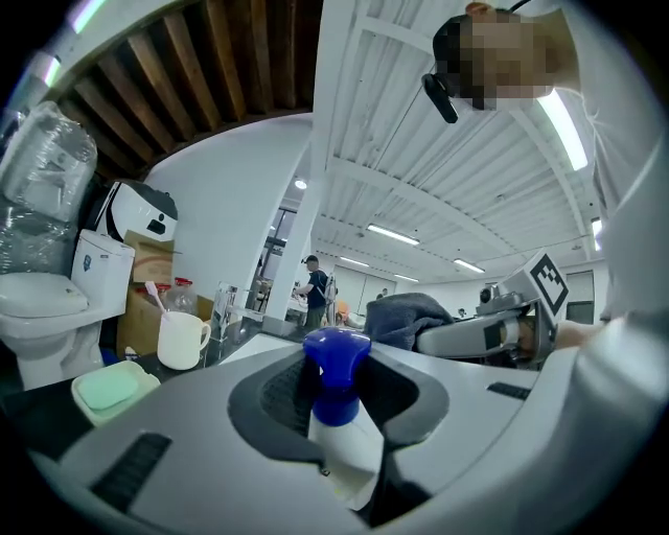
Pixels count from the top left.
Query: Distance, the soap dispenser seen at (338, 401) to pixel (383, 134) in feet?
Result: approx. 7.1 ft
Query: How far off is the soap dispenser seen at (338, 401) from whoever took this picture in feet?
Result: approx. 0.3 ft
Query: What is the direct line distance between pixel (233, 195) and pixel (264, 205) in feet?
Result: approx. 1.0 ft
